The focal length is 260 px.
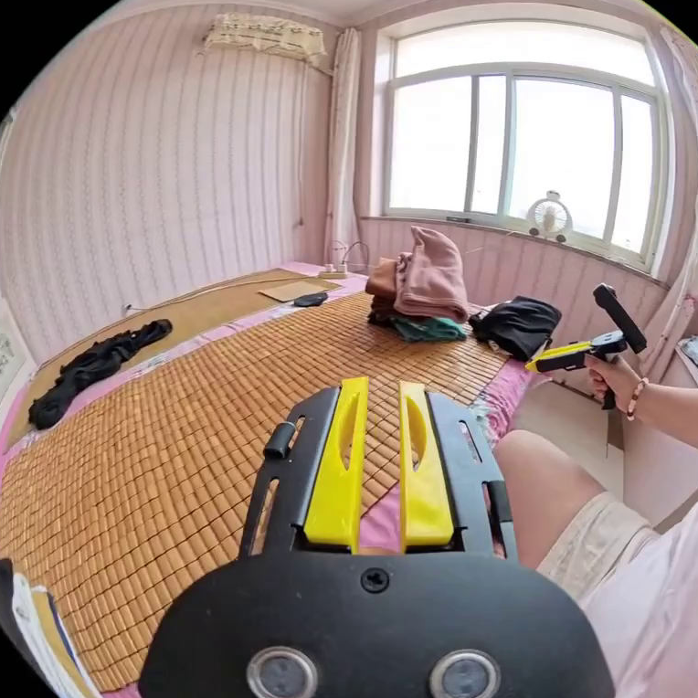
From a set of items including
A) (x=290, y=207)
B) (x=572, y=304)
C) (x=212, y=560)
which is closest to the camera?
(x=212, y=560)

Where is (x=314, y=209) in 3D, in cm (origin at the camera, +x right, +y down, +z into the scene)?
(-36.9, -139.3, 240.4)

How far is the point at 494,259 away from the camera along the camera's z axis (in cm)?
166.4

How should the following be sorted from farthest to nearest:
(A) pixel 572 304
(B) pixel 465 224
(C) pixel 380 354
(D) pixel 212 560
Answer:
(B) pixel 465 224 > (A) pixel 572 304 > (C) pixel 380 354 > (D) pixel 212 560

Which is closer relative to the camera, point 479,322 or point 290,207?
point 479,322

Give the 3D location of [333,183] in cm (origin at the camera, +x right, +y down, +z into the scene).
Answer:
(-19.5, -160.8, 225.0)

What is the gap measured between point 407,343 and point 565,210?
5.096ft

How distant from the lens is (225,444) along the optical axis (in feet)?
1.76

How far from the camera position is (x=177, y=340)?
106.7 centimetres

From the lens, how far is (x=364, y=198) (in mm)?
2288

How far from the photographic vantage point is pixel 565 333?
4.673ft

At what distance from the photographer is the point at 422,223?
1.98m

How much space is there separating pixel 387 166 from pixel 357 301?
1742 millimetres

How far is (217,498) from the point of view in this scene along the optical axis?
411 millimetres

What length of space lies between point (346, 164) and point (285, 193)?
2.024 ft

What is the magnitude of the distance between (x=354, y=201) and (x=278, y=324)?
1.87m

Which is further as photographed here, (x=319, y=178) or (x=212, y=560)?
(x=319, y=178)

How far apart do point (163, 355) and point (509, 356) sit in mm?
1361

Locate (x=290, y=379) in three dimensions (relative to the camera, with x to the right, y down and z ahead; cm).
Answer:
(-17.2, 8.8, 75.2)

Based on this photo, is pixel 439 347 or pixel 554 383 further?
pixel 554 383

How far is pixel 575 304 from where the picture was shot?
131.4 cm

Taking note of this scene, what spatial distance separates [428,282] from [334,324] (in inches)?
16.74

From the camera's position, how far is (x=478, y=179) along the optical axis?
167.6cm
